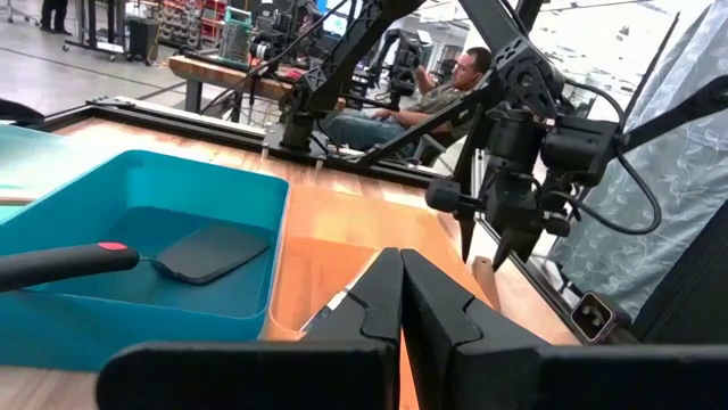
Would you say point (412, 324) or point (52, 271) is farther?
point (52, 271)

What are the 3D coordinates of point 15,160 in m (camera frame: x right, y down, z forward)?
(-0.453, -0.061, 0.470)

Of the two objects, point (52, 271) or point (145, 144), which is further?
point (145, 144)

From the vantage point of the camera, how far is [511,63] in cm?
43.0

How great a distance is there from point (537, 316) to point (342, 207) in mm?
287

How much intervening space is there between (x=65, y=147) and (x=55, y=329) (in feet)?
1.391

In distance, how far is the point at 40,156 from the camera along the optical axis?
0.495m

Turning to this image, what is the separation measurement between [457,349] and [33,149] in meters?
0.658

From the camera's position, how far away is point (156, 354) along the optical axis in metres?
0.035

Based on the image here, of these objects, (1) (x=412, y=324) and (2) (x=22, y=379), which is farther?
(2) (x=22, y=379)

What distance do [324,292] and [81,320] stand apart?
8.29 inches

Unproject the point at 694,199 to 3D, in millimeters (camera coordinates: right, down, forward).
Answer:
(1123, -27, 1247)

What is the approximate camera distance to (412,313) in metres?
0.084

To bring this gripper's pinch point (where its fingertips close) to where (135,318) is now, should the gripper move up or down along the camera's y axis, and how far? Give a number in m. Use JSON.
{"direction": "down", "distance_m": 0.051}

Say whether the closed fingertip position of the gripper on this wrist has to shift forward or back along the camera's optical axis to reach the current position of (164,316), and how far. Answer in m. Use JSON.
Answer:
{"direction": "forward", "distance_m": 0.122}

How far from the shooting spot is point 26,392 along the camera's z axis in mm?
231

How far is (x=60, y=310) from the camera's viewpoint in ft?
0.732

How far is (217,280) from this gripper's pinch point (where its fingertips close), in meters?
0.302

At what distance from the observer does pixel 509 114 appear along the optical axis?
445 millimetres

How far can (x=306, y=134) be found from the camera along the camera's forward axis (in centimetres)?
73.3

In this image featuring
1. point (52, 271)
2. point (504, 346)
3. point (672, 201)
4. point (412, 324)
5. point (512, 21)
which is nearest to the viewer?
point (504, 346)

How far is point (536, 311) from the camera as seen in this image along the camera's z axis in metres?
0.480

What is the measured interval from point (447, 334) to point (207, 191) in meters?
0.447

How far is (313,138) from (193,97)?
104.6 centimetres

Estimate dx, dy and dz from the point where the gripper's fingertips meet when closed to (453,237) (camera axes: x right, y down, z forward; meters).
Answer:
(0.139, 0.032, 0.526)

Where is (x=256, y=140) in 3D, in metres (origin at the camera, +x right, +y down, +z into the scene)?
(-0.230, -0.140, 0.767)

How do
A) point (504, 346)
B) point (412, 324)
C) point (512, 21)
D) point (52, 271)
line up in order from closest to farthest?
point (504, 346)
point (412, 324)
point (52, 271)
point (512, 21)
